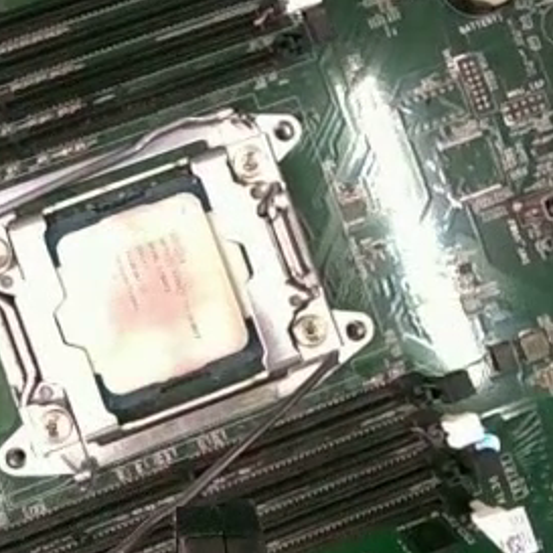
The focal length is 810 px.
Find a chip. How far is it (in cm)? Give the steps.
Position in the image: (150, 306)
Edges: (60, 324), (226, 269)
Span in pixels = √((226 - 60)² + (324 - 269)²) = 175 px
Actual span ≈ 4.4 cm
Distance from the camera = focal length × actual span / span in pixels = 810 × 4.4 / 175 = 20.4 cm
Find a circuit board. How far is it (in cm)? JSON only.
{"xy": [511, 448], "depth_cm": 21.5}
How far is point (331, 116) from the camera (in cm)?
21.5
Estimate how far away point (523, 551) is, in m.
0.213
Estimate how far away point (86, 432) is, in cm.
20.1
